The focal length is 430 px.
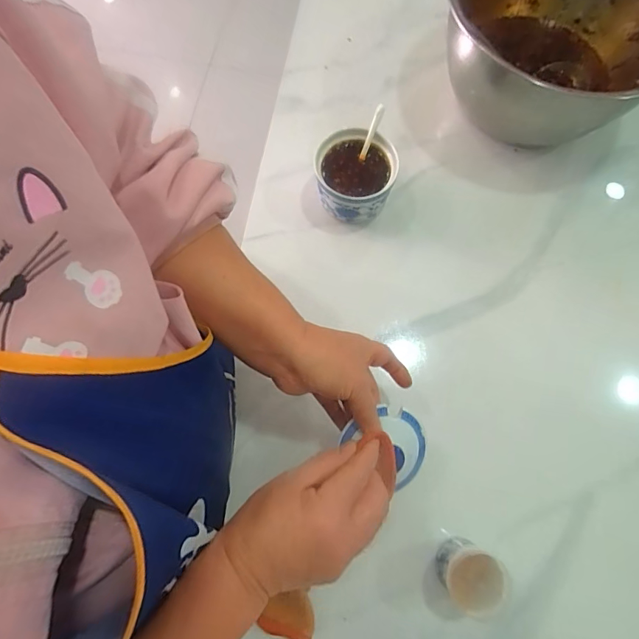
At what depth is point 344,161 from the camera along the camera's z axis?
0.494 m

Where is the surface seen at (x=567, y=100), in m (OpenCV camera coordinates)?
(0.252, -0.222, 0.410)

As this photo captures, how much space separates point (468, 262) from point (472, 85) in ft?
0.718

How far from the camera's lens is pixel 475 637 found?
0.414 meters

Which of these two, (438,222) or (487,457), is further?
(438,222)

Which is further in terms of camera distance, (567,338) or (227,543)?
(567,338)

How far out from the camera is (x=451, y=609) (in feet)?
1.372

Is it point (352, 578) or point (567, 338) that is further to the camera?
point (567, 338)

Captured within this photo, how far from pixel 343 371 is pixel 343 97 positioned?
1.377 ft

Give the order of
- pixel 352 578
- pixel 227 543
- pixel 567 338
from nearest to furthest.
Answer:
pixel 227 543, pixel 352 578, pixel 567 338

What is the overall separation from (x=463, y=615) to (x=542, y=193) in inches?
18.62

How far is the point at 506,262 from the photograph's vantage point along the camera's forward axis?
0.505 m

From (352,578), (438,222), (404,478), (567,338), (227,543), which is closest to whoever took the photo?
(227,543)

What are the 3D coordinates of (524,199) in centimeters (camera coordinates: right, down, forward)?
(26.1, -15.3, 52.4)

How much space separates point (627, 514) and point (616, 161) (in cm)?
41.2

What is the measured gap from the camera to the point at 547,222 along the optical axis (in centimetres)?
51.3

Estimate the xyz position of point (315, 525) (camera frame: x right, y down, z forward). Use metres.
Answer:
(-0.002, 0.131, 0.284)

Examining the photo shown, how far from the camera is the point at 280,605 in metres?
0.396

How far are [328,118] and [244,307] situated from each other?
0.388 m

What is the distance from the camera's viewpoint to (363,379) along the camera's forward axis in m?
0.342

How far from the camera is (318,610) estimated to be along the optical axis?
1.379 feet

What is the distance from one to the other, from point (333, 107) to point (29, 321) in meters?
0.510

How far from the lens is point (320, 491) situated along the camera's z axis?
0.982ft
